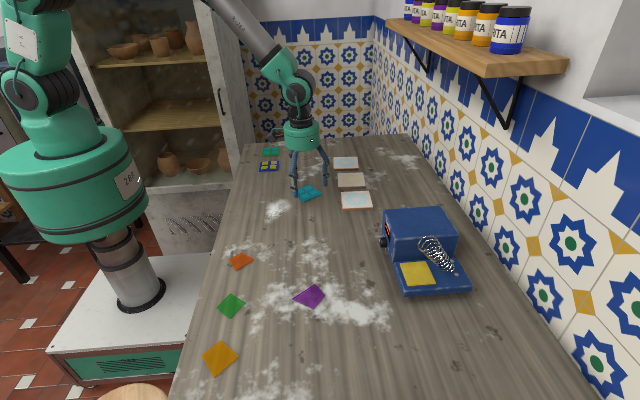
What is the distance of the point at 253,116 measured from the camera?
2119 mm

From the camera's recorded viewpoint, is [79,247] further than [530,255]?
Yes

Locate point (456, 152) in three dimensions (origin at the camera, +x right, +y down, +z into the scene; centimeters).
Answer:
(40.0, -13.9, 95.0)

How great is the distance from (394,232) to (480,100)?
400 mm

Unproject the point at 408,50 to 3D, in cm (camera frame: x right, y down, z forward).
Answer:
(35.6, -60.2, 130.4)

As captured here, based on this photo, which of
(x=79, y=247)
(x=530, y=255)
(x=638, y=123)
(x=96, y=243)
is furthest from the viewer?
(x=79, y=247)

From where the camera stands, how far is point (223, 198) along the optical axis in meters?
1.812

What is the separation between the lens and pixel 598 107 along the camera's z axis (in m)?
0.482

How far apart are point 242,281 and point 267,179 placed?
454 millimetres

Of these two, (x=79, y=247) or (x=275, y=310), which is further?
(x=79, y=247)

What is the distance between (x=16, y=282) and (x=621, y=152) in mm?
2745

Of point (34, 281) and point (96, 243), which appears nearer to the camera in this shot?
point (96, 243)

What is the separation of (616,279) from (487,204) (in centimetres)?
34.7

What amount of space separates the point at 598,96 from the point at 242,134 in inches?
60.06

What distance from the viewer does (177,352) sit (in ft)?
4.171

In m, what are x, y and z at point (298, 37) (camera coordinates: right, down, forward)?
(-0.124, -0.940, 1.874)

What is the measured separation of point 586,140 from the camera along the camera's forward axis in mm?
506

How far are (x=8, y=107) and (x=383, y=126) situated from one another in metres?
1.712

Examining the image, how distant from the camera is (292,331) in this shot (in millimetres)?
630

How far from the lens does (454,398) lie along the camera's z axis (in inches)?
20.43

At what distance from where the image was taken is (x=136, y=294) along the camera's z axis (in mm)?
1307

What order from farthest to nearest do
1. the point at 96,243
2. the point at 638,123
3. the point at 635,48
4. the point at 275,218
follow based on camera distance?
the point at 96,243, the point at 275,218, the point at 635,48, the point at 638,123

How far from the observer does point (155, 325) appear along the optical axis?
4.204 feet
